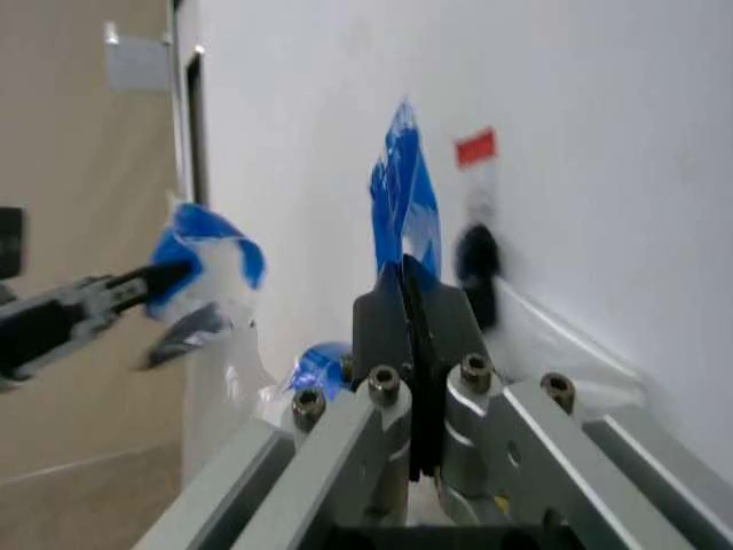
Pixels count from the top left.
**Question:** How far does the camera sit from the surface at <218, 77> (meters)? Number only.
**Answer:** 0.93

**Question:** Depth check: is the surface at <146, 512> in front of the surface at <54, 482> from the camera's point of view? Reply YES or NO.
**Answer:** YES.

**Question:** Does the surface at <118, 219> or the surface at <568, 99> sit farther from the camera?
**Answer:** surface at <118, 219>

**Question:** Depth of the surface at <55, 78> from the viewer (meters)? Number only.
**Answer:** 1.81

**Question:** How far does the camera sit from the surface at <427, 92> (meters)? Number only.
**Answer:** 0.48

